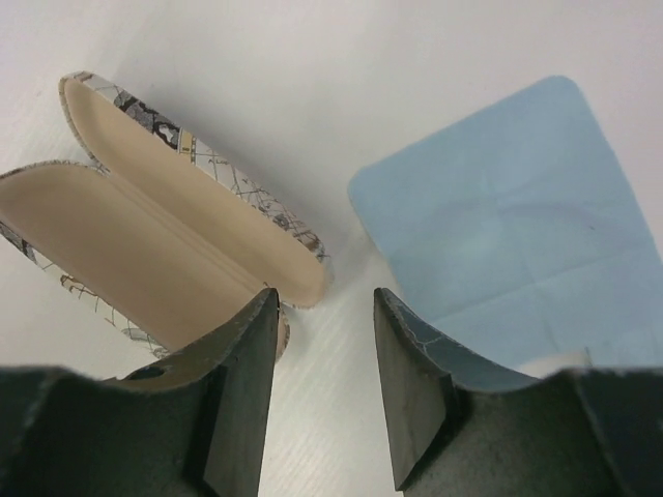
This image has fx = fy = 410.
the light-blue cloth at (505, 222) sideways distance from gripper (centimeters; use signs: + is right): +9.5
end effector advance needed to reach the light-blue cloth (centimeters): 6.6
